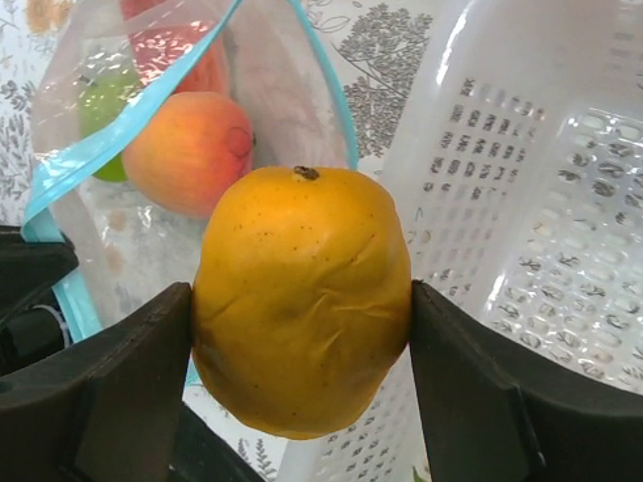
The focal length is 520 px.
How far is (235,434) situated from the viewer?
0.403 metres

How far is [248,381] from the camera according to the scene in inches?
4.97

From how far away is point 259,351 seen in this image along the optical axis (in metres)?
0.123

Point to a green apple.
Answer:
[108, 111]

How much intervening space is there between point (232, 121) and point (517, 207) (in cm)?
16.0

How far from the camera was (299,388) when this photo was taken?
0.406 ft

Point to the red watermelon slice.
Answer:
(169, 33)

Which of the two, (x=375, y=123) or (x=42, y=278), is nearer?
(x=42, y=278)

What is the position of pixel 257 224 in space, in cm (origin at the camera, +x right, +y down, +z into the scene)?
(-1.5, -0.4, 12.1)

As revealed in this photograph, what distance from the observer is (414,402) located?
0.296m

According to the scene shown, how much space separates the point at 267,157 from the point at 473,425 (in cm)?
27.9

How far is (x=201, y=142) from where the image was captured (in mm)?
273

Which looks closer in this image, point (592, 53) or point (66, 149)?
point (66, 149)

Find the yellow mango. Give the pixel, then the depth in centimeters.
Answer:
(300, 297), 12.0 centimeters

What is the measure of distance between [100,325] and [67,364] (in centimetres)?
14.6

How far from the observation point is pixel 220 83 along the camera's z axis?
32.8 cm

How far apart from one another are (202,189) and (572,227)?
0.636ft

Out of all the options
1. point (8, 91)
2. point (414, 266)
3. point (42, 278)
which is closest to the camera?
point (42, 278)

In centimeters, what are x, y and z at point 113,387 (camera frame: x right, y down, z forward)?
(-3.4, 2.4, 8.4)

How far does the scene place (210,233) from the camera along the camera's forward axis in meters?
0.129
